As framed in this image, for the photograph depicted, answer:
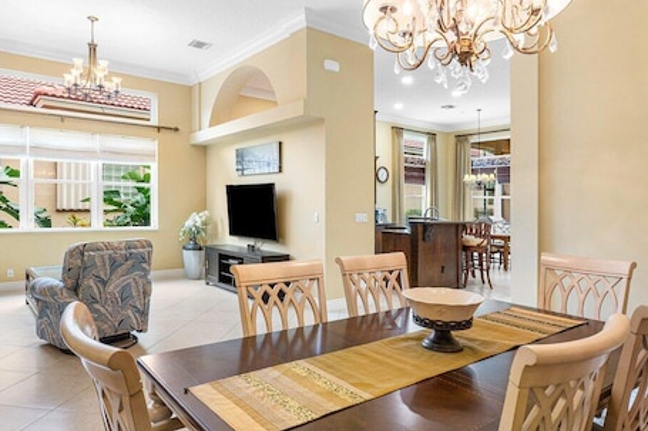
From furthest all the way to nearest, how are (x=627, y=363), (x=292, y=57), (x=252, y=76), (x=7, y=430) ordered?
(x=252, y=76), (x=292, y=57), (x=7, y=430), (x=627, y=363)

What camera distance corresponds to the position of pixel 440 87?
7505 millimetres

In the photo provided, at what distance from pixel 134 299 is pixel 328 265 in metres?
2.18

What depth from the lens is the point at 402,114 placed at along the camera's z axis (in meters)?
9.69

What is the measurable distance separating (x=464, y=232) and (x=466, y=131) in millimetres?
4228

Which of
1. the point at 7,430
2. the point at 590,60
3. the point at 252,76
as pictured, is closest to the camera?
the point at 7,430

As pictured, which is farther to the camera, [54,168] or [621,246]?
[54,168]

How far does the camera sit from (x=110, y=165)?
269 inches

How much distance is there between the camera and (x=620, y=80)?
106 inches

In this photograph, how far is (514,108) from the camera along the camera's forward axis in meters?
3.21

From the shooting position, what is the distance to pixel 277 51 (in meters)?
5.38

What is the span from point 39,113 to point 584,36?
653cm

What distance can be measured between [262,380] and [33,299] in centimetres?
346

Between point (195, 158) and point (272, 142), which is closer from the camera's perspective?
point (272, 142)

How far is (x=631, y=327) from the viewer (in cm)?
113

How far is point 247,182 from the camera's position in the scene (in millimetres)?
6483

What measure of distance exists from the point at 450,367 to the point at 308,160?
410 centimetres

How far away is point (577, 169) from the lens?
2909 mm

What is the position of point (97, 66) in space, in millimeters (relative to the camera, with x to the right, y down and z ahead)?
(-2676, -1769, 4955)

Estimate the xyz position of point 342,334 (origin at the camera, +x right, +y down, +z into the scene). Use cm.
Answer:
(7, 49, 177)

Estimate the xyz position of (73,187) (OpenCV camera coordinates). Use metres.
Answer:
(-4.60, -0.53, 7.76)

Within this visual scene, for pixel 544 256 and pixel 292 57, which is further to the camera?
pixel 292 57

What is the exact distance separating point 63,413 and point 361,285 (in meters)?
1.96
